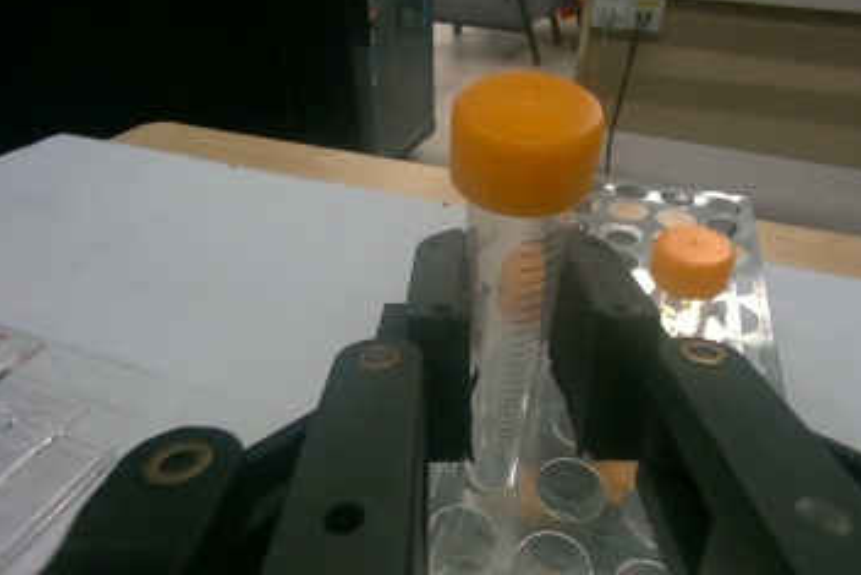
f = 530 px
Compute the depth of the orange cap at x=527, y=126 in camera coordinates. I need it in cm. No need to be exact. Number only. 6
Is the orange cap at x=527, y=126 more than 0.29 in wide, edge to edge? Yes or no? Yes.
